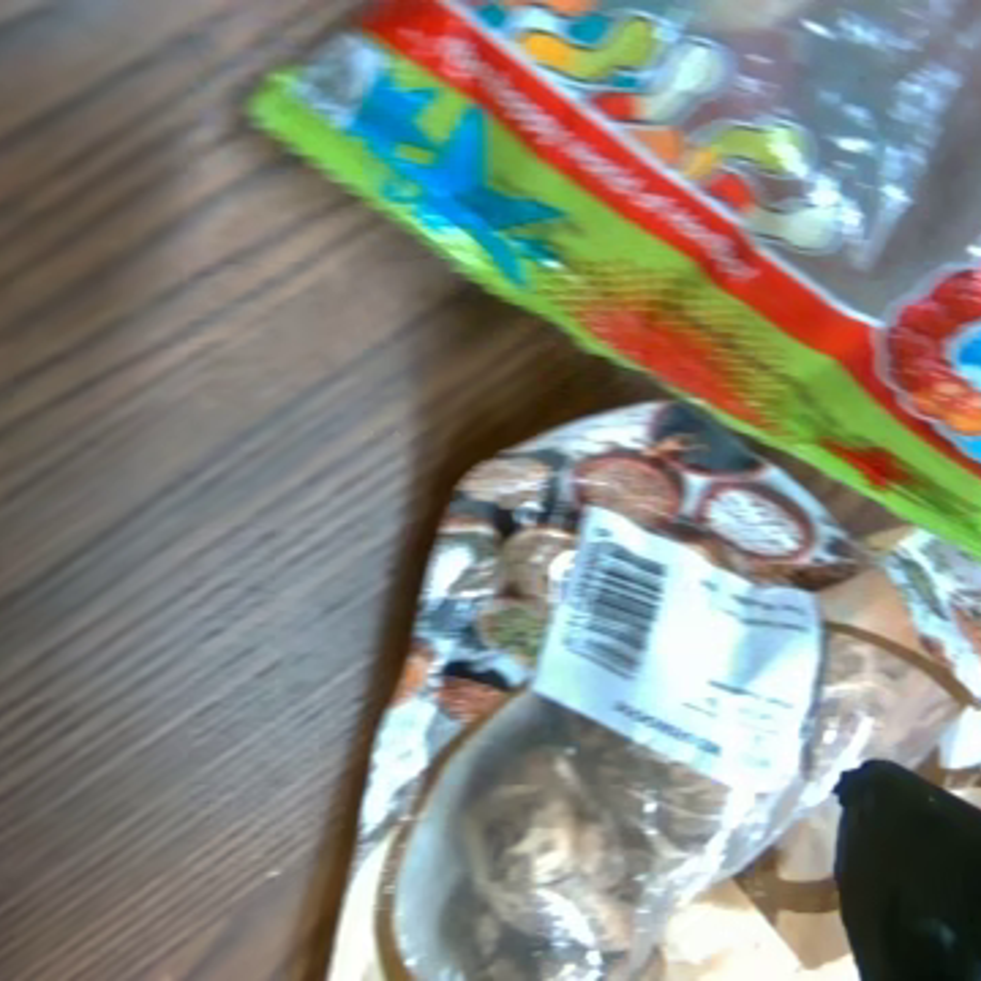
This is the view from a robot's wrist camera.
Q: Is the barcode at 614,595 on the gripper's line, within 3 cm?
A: No
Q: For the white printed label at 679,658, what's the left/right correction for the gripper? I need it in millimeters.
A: To line the gripper up with the white printed label at 679,658, it needs to move 57 mm right.
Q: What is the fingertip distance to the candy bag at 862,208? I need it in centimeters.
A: The distance from the fingertips to the candy bag at 862,208 is 9.8 cm.
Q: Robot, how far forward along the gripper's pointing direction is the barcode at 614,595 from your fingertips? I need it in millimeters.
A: The forward distance from the fingertips along the gripper's pointing direction to the barcode at 614,595 is 66 mm.
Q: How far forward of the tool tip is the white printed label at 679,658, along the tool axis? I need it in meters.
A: The gripper's remaining advance to be level with the white printed label at 679,658 is 0.059 m.
